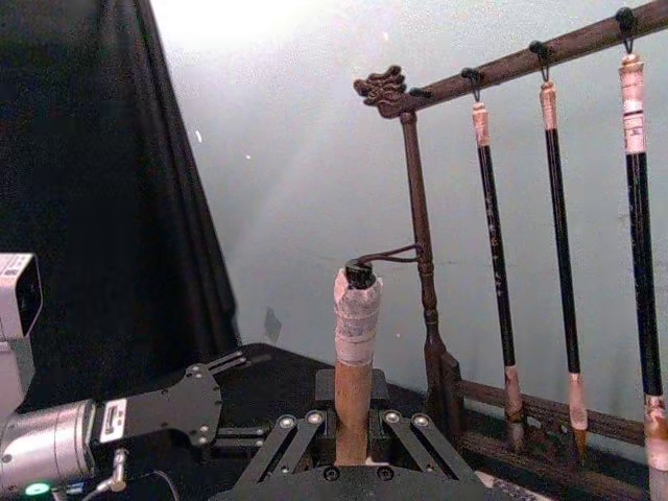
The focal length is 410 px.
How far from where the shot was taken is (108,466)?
12.18 inches

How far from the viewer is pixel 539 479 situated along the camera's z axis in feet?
1.154

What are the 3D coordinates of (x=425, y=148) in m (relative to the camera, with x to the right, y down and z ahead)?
(0.106, -0.115, 0.463)

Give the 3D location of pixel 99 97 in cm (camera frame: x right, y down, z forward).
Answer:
(-47.3, -31.3, 83.1)

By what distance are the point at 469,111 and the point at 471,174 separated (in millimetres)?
64

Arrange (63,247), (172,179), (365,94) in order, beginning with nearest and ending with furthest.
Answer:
(365,94) → (63,247) → (172,179)

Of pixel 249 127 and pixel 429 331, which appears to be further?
pixel 249 127

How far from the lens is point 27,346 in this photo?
0.274 meters

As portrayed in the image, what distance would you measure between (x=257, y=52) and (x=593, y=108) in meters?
0.500

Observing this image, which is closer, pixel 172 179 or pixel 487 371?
pixel 487 371

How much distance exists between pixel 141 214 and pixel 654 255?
0.862 metres

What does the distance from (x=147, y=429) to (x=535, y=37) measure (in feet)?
1.485

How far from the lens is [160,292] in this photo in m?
0.885

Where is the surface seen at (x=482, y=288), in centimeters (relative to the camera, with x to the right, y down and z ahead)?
(16.4, 4.1, 44.6)

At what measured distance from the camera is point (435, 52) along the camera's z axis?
0.425 m

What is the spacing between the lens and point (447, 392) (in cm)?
34.1

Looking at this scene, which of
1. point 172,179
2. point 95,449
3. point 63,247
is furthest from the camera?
point 172,179

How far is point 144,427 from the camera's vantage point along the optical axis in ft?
1.018

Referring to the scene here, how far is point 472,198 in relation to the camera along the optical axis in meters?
0.430

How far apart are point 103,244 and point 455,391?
0.754 meters

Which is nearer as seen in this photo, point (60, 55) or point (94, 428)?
point (94, 428)

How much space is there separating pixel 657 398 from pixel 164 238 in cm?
86.9

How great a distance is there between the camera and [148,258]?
2.870 feet
